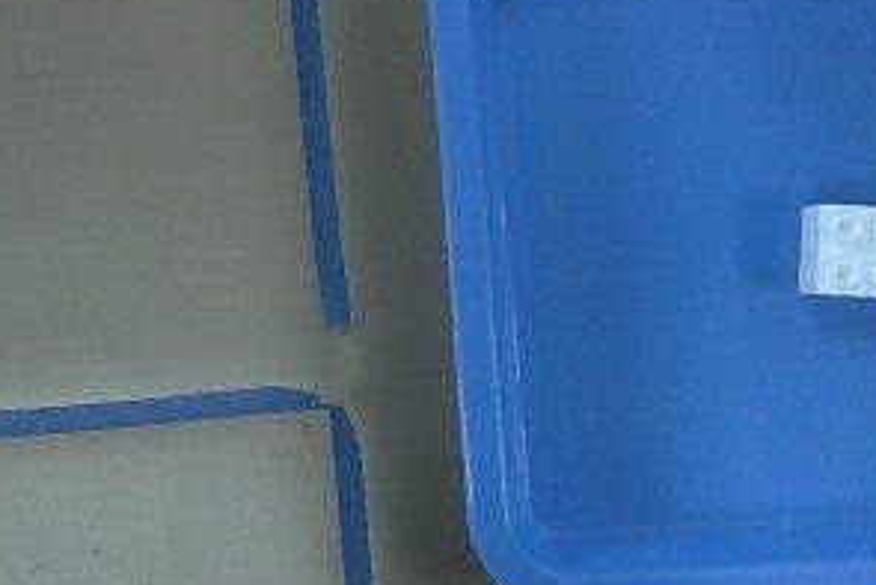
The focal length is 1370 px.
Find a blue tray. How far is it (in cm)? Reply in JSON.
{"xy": [708, 40], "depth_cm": 50.9}
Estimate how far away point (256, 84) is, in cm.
51.8
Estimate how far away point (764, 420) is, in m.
0.50
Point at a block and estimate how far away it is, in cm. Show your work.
Pixel: (853, 253)
Edge pixels: (855, 206), (855, 295)
Size in the image = 295 - 206 = 89 px
Physical size ≈ 3.1 cm
Depth = focal length * physical size / size in the image = 1370 * 3.1 / 89 = 47.7 cm
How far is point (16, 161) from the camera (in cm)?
52.2
